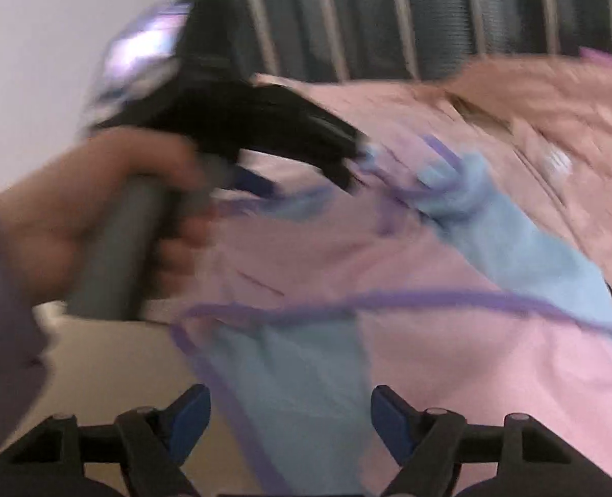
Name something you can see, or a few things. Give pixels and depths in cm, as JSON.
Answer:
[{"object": "pink quilted jacket", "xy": [599, 148], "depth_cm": 34.6}, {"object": "garment", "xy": [471, 352], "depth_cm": 18.5}]

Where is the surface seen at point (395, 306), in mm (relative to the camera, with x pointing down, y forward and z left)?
(33, 217, -52)

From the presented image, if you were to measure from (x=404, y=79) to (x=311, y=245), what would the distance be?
0.512 m

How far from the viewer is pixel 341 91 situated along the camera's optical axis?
644mm

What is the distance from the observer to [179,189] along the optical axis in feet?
0.572

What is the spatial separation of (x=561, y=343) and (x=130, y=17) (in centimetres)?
89.5

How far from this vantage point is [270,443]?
0.530 feet

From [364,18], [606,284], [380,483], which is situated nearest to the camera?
[380,483]

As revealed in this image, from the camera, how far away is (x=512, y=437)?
0.229 feet

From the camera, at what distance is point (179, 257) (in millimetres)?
175

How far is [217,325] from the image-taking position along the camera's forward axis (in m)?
0.234

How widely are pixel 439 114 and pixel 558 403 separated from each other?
49.5 cm

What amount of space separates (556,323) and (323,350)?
0.138 metres

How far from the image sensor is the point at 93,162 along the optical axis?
0.147 m

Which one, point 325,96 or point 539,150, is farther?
point 325,96

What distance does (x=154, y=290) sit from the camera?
17.0cm

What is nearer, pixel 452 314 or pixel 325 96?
pixel 452 314

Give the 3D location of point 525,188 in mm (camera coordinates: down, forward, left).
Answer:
(-63, 313, -205)
